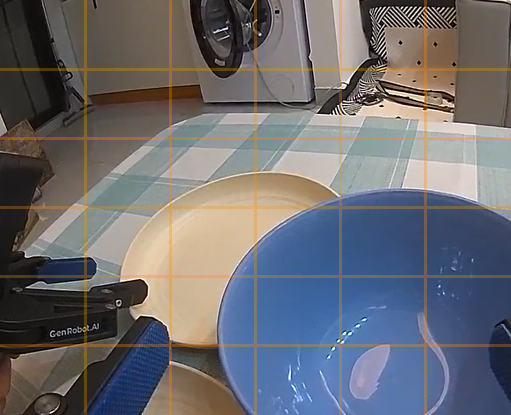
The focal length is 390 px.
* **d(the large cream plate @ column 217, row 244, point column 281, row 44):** 1.481m
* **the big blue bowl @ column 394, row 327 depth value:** 0.221m
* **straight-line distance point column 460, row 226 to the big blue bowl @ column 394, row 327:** 0.074m
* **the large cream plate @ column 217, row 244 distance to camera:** 0.356m
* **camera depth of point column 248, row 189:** 0.394m
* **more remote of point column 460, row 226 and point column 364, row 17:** point column 364, row 17
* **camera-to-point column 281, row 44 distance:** 1.625m
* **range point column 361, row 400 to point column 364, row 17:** 1.977m
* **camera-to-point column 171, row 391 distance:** 0.223m
